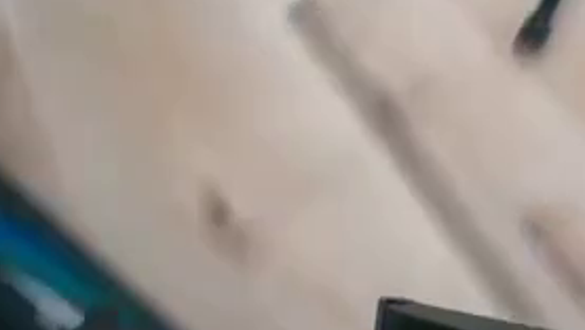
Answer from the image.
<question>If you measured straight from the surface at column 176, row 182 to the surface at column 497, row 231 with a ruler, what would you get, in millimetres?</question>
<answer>Estimated: 94 millimetres.</answer>
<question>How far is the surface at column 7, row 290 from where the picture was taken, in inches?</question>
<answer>I'd say 7.9 inches.</answer>
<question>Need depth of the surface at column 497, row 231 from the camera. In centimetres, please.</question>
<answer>That's 18.7 centimetres.</answer>
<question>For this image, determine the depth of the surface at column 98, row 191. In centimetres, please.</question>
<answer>Its depth is about 21.8 centimetres.</answer>
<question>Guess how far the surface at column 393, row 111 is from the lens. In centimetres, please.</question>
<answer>Looks like 21.0 centimetres.</answer>
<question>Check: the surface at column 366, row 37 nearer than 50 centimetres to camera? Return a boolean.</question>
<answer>true</answer>
